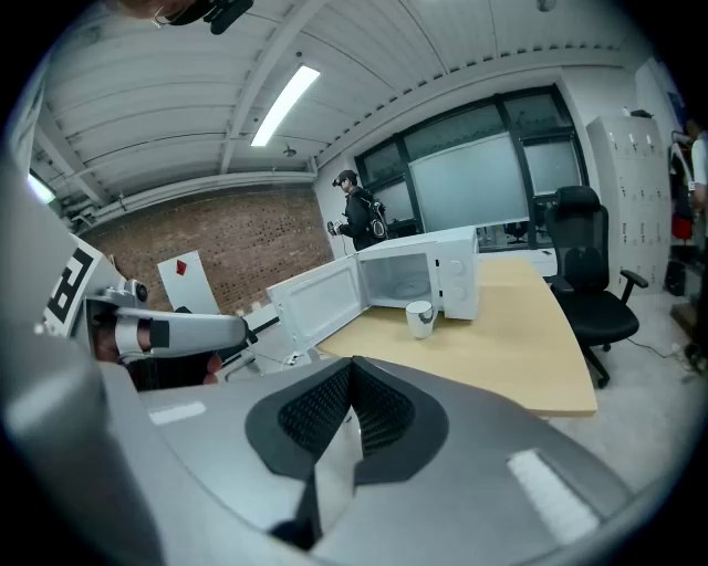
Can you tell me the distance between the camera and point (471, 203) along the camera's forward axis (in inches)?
80.24

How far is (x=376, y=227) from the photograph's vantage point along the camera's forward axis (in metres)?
1.495

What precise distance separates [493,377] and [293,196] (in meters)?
3.515

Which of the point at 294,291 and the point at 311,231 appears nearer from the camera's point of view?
the point at 294,291

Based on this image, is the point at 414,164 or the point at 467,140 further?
the point at 414,164

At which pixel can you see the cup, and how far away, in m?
[420,317], 0.431 m

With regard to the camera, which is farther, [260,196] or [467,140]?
[260,196]

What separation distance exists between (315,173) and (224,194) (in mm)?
1726

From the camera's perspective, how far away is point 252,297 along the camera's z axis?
8.054ft

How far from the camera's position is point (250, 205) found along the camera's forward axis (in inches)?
92.84

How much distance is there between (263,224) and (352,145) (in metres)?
2.046

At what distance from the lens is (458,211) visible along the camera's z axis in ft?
7.216

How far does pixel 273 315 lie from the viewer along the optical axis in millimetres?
2690

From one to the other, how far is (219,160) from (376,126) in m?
2.387

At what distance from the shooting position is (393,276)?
2.828 feet

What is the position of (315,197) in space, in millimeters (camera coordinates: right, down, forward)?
(-827, -1718, 3227)

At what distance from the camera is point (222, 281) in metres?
2.122

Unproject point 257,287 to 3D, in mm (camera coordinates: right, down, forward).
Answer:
(-1608, 137, 2502)
